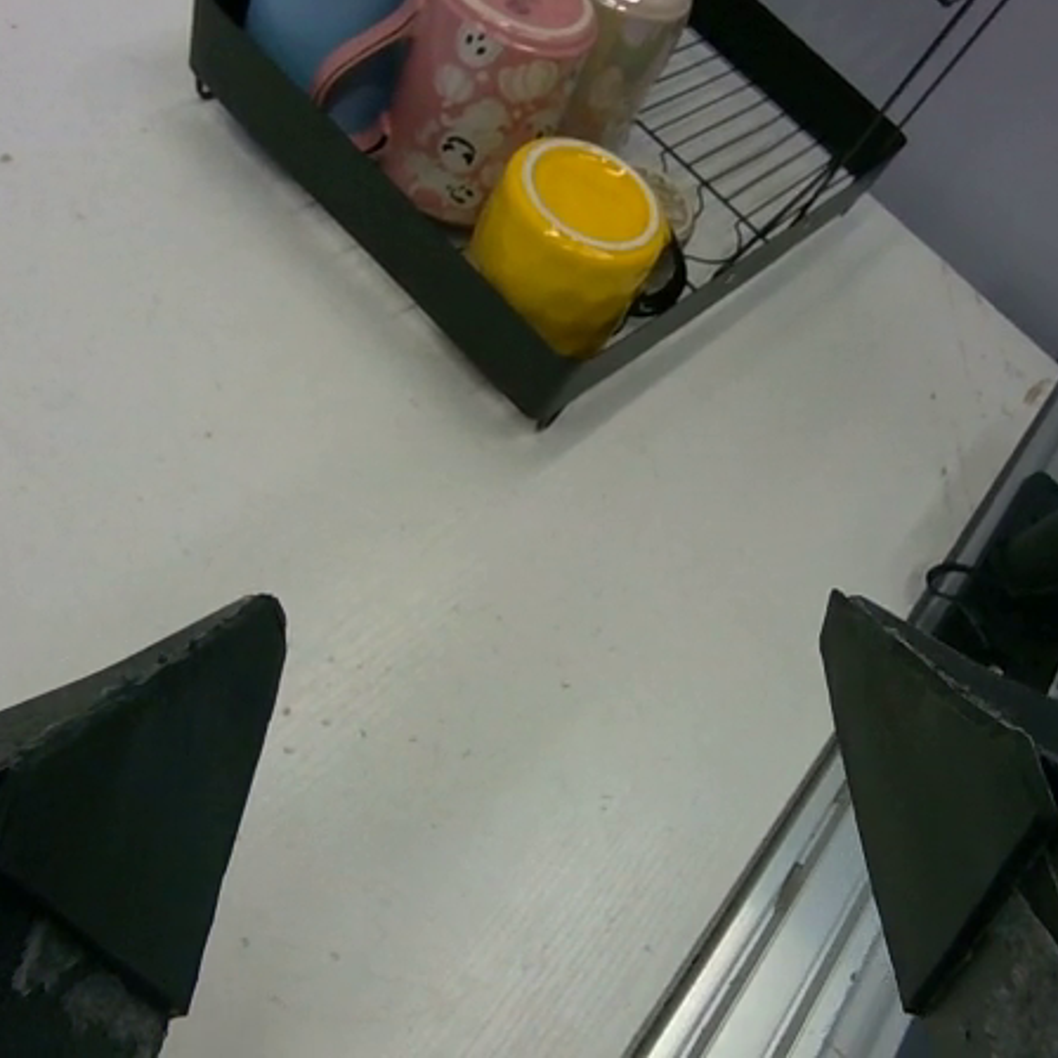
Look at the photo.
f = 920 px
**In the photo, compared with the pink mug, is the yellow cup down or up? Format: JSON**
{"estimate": "down"}

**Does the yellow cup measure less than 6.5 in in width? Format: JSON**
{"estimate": true}

